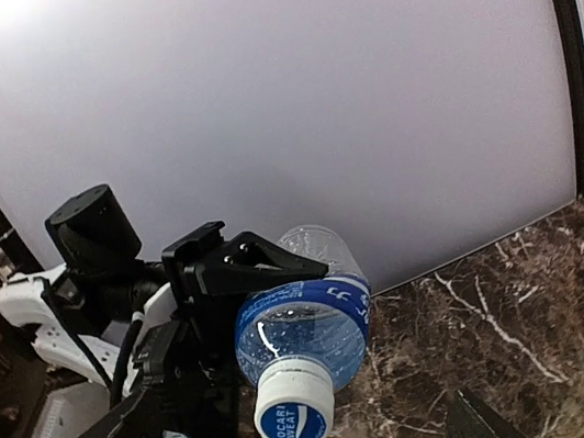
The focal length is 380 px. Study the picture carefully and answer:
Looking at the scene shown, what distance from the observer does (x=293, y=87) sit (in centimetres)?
48.4

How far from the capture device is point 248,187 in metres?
0.542

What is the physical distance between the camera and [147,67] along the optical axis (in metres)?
0.453

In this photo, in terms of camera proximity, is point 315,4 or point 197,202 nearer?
point 315,4

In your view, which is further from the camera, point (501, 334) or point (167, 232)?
point (167, 232)

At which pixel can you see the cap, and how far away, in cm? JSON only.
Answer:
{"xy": [293, 403], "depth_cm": 12.5}

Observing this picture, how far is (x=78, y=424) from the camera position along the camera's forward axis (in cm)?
58.9

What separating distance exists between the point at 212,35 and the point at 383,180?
0.322 m

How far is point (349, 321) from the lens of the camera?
0.173 metres

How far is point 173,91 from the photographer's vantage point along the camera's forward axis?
471mm

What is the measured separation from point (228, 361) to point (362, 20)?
17.22 inches

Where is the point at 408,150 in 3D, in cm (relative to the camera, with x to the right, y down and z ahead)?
(17.4, -10.2, 53.7)

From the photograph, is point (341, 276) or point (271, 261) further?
point (271, 261)

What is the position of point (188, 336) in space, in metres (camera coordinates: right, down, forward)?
(-0.061, 0.068, 0.207)

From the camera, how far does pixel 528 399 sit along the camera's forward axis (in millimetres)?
334

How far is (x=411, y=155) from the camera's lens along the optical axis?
540mm

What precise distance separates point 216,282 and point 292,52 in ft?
1.145

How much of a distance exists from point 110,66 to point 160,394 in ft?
1.457
